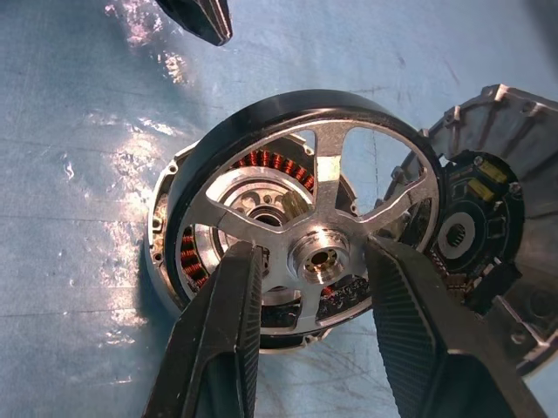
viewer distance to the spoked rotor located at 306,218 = 94 mm
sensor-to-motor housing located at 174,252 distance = 93 mm
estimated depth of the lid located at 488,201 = 106 mm
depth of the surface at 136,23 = 185 mm
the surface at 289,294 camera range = 112 mm
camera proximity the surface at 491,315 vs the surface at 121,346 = The surface at 491,315
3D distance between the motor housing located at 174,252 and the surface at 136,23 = 155 mm
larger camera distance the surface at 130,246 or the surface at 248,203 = The surface at 130,246
